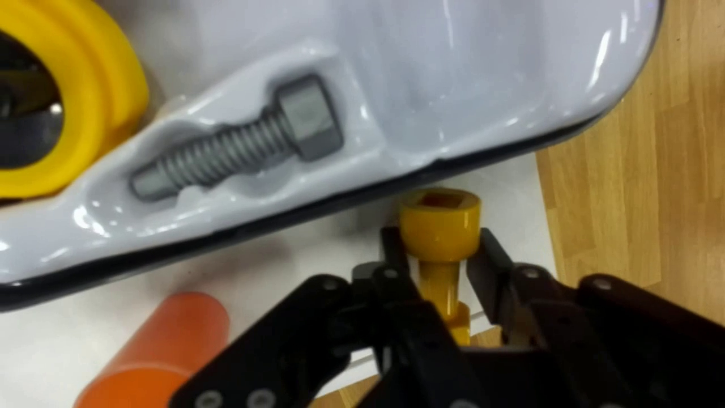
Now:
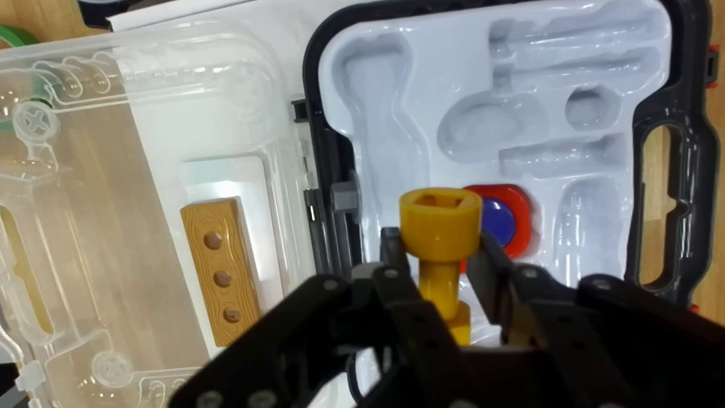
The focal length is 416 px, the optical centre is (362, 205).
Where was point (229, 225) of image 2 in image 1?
out of view
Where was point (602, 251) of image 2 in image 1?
out of view
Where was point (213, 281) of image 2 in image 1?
out of view
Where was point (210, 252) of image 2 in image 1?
out of view
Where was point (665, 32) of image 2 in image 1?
out of view
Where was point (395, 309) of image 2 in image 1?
on the gripper
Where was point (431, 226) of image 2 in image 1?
moved
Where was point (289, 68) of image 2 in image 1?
out of view
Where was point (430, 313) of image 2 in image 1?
on the gripper
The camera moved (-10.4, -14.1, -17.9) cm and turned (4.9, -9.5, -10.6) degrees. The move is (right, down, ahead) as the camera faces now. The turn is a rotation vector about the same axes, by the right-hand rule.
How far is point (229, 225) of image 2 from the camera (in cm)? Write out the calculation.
Match in image 1: out of view, so can't triangulate
Depth by eye ≈ 30.2 cm
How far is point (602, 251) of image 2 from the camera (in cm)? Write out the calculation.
Match in image 1: out of view, so can't triangulate
Depth by eye ≈ 26.8 cm
